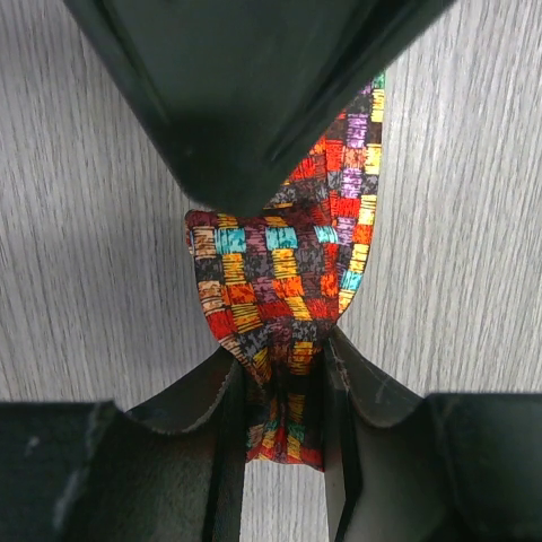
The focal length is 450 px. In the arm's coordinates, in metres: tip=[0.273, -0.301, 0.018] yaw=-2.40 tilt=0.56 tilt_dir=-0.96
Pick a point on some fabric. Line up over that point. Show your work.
Fabric: at (279, 273)
Going straight down, the gripper lands at: (289, 327)
Gap right in the picture ≈ -0.004 m
Gap up in the picture ≈ 0.028 m
Picture right, in the arm's axes = (cos(yaw), sin(yaw)) = (cos(-2.40), sin(-2.40)) = (-0.737, -0.675)
Picture up, in the arm's axes = (-sin(yaw), cos(yaw)) = (0.675, -0.737)
Move = gap right × picture right + gap up × picture up = -0.004 × (-0.737, -0.675) + 0.028 × (0.675, -0.737) = (0.022, -0.018) m
Goal = tip + move = (0.273, -0.301) + (0.022, -0.018) = (0.295, -0.319) m
Distance to move = √(0.022² + (-0.018)²) = 0.028 m
Lined up already (within 0.02 m)? 0.028 ≥ 0.02, so no
